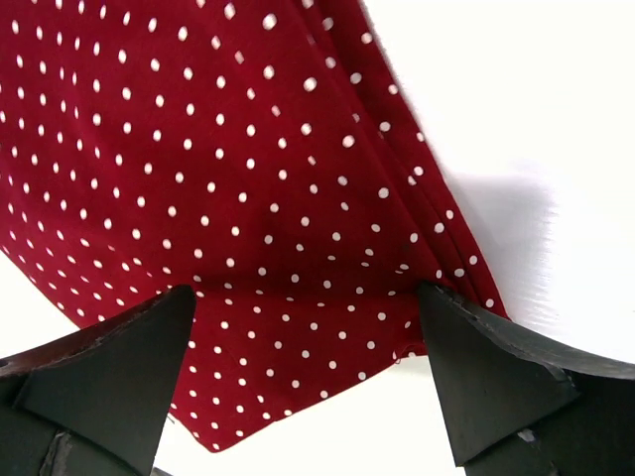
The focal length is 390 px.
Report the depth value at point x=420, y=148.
Around 131 mm.
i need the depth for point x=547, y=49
Around 108 mm.
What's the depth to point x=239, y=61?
Around 134 mm.
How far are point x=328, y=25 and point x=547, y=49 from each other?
Around 64 mm.
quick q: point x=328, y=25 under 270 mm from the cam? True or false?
True.
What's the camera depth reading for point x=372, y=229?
Around 139 mm.
